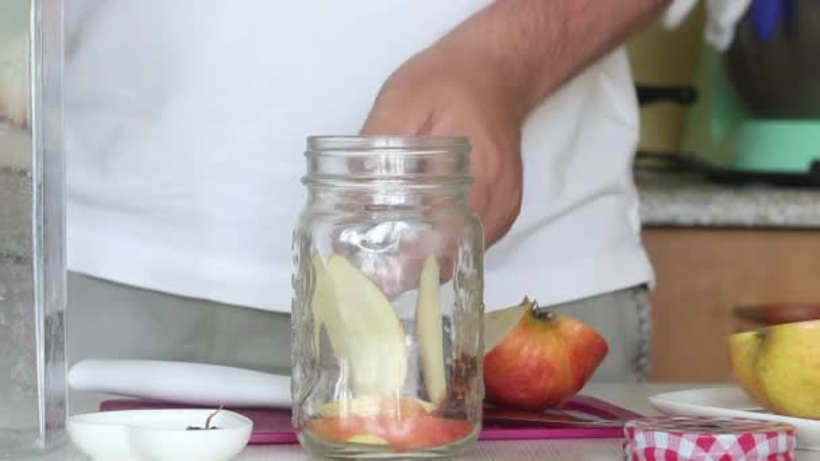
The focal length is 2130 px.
Query: Please tell me the depth of the apple slice in jar at pixel [430, 332] as seen from the camera. I need it in centimetres. Format: JSON
Result: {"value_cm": 92.7}
Query: Please tell me the depth of the spot at pixel [38, 318] as seen from the camera. I need it in centimetres. Format: JSON
Result: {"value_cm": 93.5}
Query: Please tell me the depth of the pink cutting board as seen from the camera. I need it in centimetres. Format: JSON
Result: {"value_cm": 98.5}
Query: Please tell me the depth of the red apple as seen from the camera. I need it in centimetres. Format: JSON
Result: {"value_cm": 103.8}
Query: Please tell me the depth of the jar rim as seen from the camera. I need it in centimetres. Format: JSON
Result: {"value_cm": 92.3}
